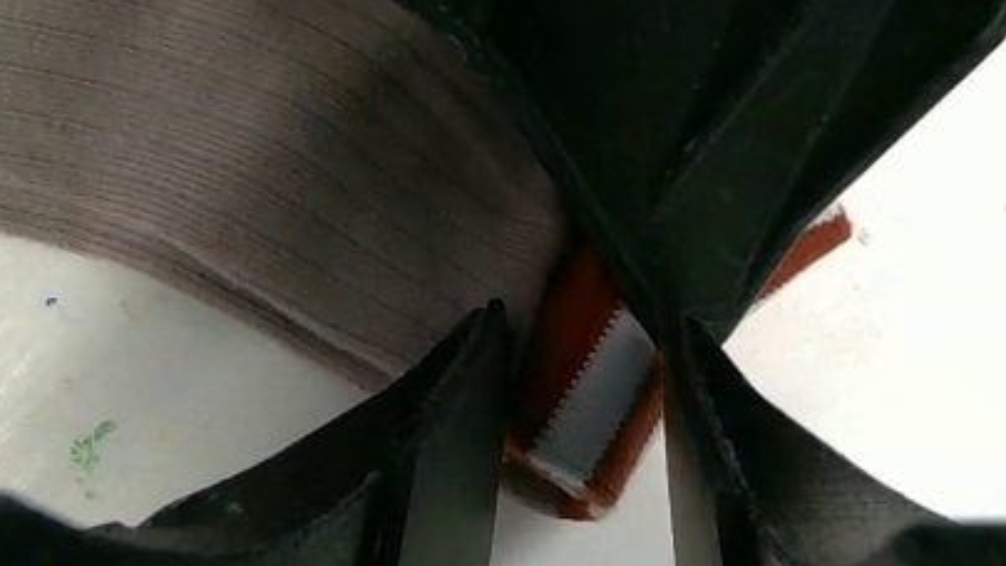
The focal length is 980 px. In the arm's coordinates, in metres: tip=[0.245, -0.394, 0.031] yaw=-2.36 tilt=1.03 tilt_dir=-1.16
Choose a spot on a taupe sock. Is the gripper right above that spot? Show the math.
Taupe sock: pixel (88, 60)
Going straight down, the gripper lands at: (555, 328)
Offset right in the picture ≈ -0.067 m
Offset up in the picture ≈ 0.037 m
Picture right, in the arm's axes = (cos(yaw), sin(yaw)) = (cos(-2.36), sin(-2.36)) = (-0.710, -0.704)
Picture up, in the arm's axes = (-sin(yaw), cos(yaw)) = (0.704, -0.710)
Move = offset right × picture right + offset up × picture up = -0.067 × (-0.710, -0.704) + 0.037 × (0.704, -0.710) = (0.074, 0.021) m
Target = tip + move = (0.245, -0.394) + (0.074, 0.021) = (0.319, -0.373) m
Length of the move = √(0.074² + 0.021²) = 0.077 m
Lined up (within 0.02 m)? 0.077 ≥ 0.02, so no
